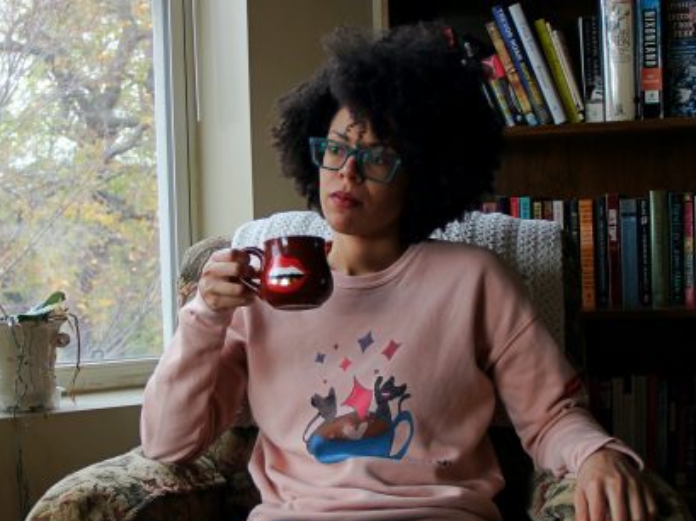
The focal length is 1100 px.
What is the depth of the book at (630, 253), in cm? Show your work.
Endpoints: (628, 198), (630, 308)
Actual size ≈ 22.3 cm
Apparent size = sqrt((630 - 628)^2 + (308 - 198)^2) = 110 px
Depth = focal length * actual size / apparent size = 1100 * 22.3 / 110 = 223.0 cm
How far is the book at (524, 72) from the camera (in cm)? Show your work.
Endpoints: (497, 5), (545, 125)
Actual size ≈ 25.7 cm
Apparent size = sqrt((545 - 497)^2 + (125 - 5)^2) = 129 px
Depth = focal length * actual size / apparent size = 1100 * 25.7 / 129 = 219.1 cm
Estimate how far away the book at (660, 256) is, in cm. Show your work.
Endpoints: (658, 190), (661, 307)
Actual size ≈ 23.4 cm
Apparent size = sqrt((661 - 658)^2 + (307 - 190)^2) = 117 px
Depth = focal length * actual size / apparent size = 1100 * 23.4 / 117 = 220.0 cm
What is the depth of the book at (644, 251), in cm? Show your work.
Endpoints: (643, 197), (645, 307)
Actual size ≈ 22.2 cm
Apparent size = sqrt((645 - 643)^2 + (307 - 197)^2) = 110 px
Depth = focal length * actual size / apparent size = 1100 * 22.2 / 110 = 222.0 cm
